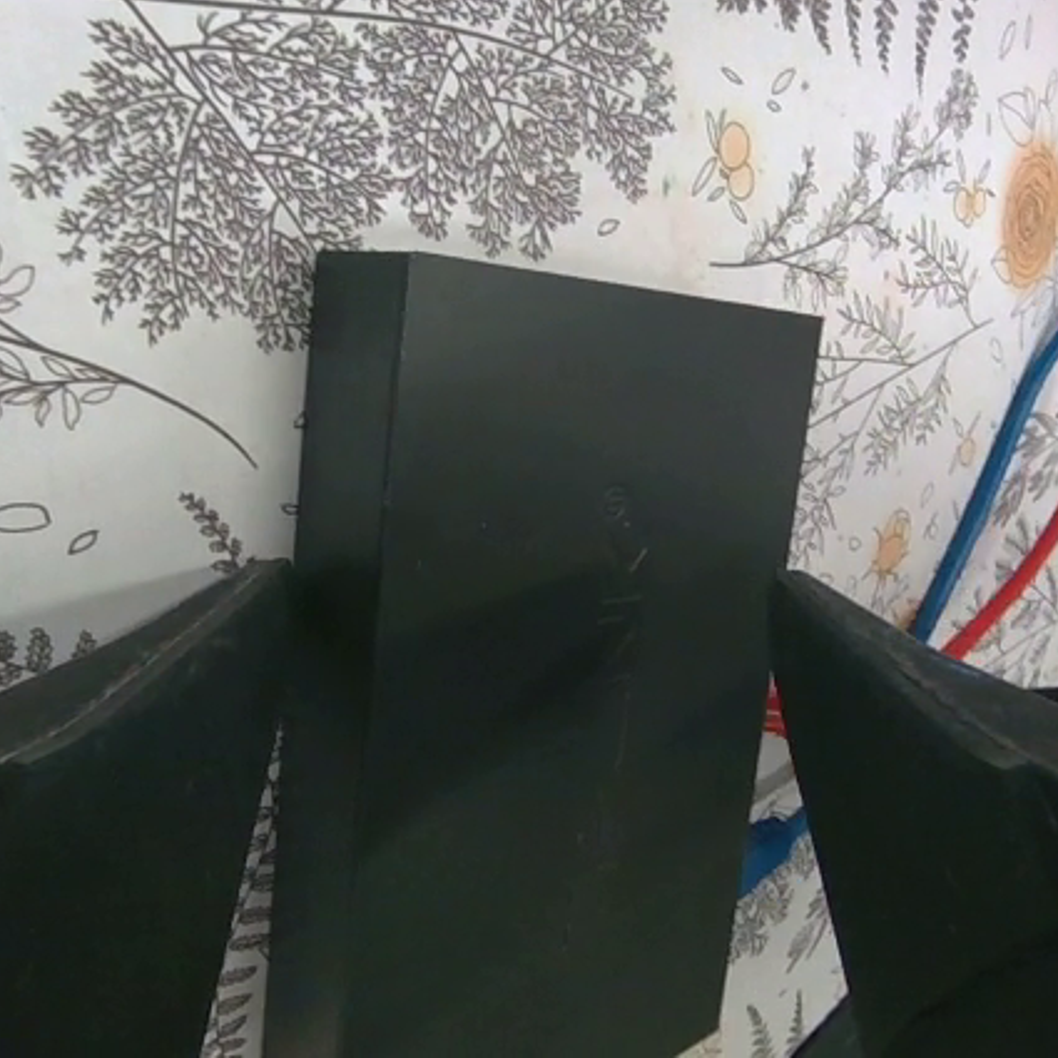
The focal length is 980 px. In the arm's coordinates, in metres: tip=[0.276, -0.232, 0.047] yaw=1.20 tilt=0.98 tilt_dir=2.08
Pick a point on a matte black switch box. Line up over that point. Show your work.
Matte black switch box: at (553, 461)
Going straight down, the gripper lands at: (527, 586)
Offset right in the picture ≈ 0.004 m
Offset up in the picture ≈ 0.019 m
Picture right, in the arm's axes = (cos(yaw), sin(yaw)) = (cos(1.20), sin(1.20)) = (0.362, 0.932)
Picture up, in the arm's axes = (-sin(yaw), cos(yaw)) = (-0.932, 0.362)
Move = offset right × picture right + offset up × picture up = 0.004 × (0.362, 0.932) + 0.019 × (-0.932, 0.362) = (-0.016, 0.011) m
New position = tip + move = (0.276, -0.232) + (-0.016, 0.011) = (0.260, -0.221) m
Distance to move = √((-0.016)² + 0.011²) = 0.019 m
Lined up before the move (within 0.02 m)? 0.019 < 0.02, so yes
